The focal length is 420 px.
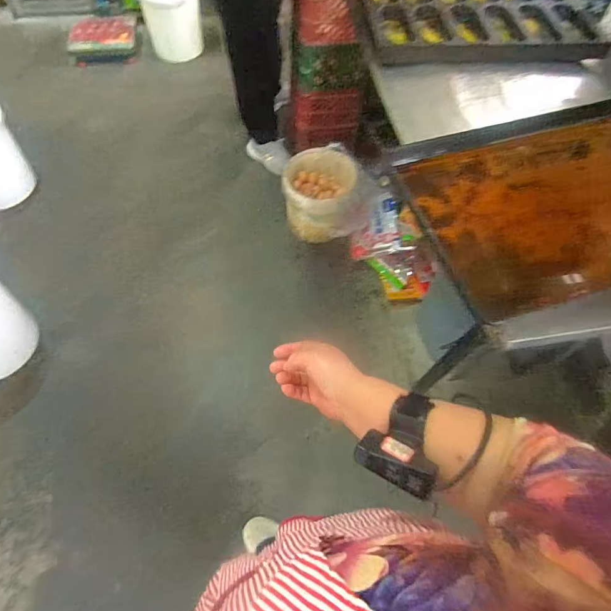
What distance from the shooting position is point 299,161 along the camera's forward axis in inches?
60.42

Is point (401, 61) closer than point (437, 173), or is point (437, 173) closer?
point (437, 173)

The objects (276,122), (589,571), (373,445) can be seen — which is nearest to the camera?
(589,571)

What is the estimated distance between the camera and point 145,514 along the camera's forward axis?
1.217 metres

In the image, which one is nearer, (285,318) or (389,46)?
(389,46)

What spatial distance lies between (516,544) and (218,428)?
1181 mm

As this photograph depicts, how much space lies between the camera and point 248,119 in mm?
1648

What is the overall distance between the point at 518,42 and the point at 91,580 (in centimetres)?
176.7

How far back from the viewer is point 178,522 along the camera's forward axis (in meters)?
1.224

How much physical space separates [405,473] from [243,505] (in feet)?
3.247

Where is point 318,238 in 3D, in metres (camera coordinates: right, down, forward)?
(0.050, -0.255, 1.574)

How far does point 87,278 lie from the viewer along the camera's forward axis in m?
1.510

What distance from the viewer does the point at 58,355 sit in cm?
136.0

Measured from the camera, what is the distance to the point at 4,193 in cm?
163.2

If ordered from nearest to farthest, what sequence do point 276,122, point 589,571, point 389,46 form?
1. point 589,571
2. point 389,46
3. point 276,122

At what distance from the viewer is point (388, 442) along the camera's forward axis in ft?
1.328

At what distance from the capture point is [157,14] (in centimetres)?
197.6

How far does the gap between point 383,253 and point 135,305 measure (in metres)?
0.916

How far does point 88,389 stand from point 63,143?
1.172 m

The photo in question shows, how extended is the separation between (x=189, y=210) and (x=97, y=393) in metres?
0.835

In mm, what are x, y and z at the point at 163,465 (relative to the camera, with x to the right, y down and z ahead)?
(-421, 471, 1266)

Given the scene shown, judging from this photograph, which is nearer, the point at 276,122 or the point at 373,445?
the point at 373,445

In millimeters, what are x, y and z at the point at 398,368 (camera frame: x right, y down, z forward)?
(313, 208, 1458)
